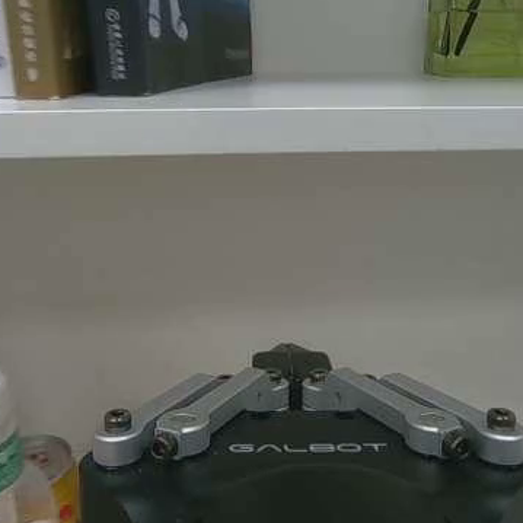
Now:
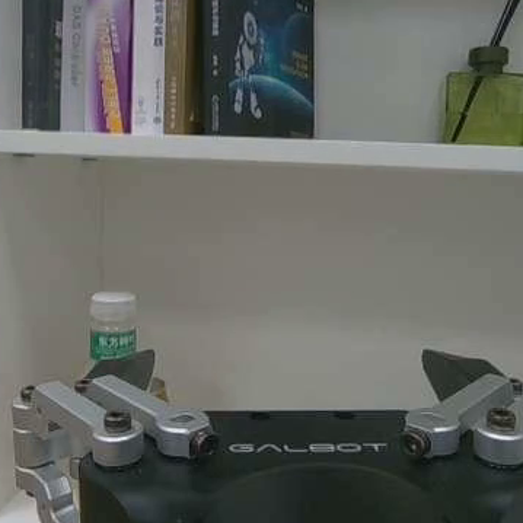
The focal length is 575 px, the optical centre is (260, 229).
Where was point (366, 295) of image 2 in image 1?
[328, 265]
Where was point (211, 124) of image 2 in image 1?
[110, 66]
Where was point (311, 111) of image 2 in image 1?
[246, 13]
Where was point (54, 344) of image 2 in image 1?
out of view
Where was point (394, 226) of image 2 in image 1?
[364, 173]
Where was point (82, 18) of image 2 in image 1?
out of view
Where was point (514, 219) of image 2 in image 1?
[516, 152]
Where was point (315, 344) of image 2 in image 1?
[264, 334]
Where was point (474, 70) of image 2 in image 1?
out of view
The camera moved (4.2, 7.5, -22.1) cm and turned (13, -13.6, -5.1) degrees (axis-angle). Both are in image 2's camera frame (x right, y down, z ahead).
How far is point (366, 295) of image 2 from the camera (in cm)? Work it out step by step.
Match in image 1: (328, 265)
Lens distortion: small
Without the rotation = (328, 265) rotated by (-13, 13.6, 5.1) degrees = (470, 420)
Disparity in y = 420 - 295 = 125 px
Pixels from centre = 420 - 229 = 191 px
Depth = (focal length × move down - pixels from centre × move ahead) / disparity = (575 × 7.5 - 191 × (-22.1)) / 125 = (4312.5 - (-4221.1)) / 125 = 8533.6 / 125 = 68.3 cm
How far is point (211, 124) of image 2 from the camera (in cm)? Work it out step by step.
Match in image 1: (110, 66)
Lens distortion: small
Without the rotation = (110, 66) rotated by (-13, 13.6, 5.1) degrees = (261, 198)
Disparity in y = 198 - 124 = 74 px
Pixels from centre = 198 - 229 = -31 px
Depth = (focal length × move down - pixels from centre × move ahead) / disparity = (575 × 7.5 - (-31) × (-22.1)) / 74 = (4312.5 - 685.1) / 74 = 3627.4 / 74 = 49.0 cm
